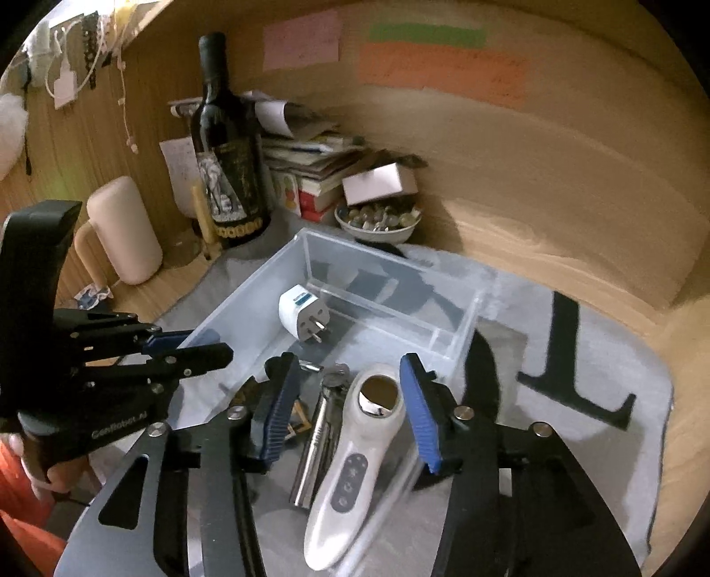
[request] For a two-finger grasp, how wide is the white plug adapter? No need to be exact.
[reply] 46 millimetres
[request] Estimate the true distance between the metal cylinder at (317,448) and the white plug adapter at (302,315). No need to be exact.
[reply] 106 millimetres
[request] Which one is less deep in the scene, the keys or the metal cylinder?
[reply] the metal cylinder
